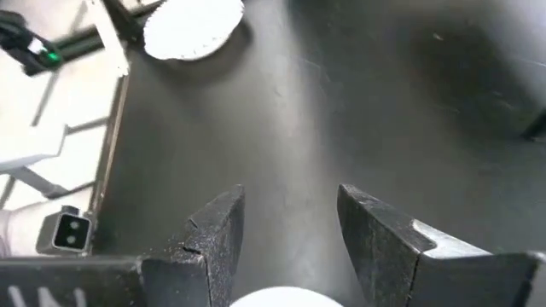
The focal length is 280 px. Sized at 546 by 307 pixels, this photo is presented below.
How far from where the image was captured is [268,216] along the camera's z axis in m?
0.310

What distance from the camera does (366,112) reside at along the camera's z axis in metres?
0.335

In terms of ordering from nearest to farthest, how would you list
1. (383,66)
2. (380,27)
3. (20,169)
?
(383,66) < (380,27) < (20,169)

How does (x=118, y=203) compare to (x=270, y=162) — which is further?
(x=118, y=203)

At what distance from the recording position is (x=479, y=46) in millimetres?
331

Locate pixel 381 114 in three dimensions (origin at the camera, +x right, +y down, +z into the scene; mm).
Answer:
(130, -47, 328)

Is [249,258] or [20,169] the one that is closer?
[249,258]

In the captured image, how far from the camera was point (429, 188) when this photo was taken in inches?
10.72

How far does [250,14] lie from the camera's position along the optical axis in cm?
50.8

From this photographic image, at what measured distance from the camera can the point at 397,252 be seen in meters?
0.068

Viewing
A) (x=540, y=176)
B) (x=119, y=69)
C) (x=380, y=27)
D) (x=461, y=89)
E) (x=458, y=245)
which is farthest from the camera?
(x=119, y=69)

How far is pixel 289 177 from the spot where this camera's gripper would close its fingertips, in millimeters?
216

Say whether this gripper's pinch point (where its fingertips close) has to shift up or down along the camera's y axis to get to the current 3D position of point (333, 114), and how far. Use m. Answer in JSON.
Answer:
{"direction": "up", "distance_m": 0.068}

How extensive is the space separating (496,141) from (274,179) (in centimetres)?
23.2

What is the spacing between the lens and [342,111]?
0.346 metres

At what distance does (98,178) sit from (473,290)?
47.7 cm

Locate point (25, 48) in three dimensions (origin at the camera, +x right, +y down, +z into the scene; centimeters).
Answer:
(-53.8, -23.2, 60.3)

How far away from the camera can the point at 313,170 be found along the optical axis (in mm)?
320

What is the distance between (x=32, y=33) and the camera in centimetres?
61.2

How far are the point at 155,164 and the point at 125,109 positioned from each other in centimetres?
15.3

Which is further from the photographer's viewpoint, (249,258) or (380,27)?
(380,27)

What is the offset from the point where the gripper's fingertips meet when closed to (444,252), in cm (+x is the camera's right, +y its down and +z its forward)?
(2.7, 0.3, -5.0)

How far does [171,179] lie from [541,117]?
40.4 cm

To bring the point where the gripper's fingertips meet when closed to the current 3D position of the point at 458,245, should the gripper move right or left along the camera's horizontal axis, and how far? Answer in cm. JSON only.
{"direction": "right", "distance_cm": 3.3}

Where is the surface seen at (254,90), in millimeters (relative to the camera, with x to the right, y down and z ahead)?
(-25, -93, 409)

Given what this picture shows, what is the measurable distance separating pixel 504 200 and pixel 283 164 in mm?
217

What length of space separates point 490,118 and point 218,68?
14.76 inches
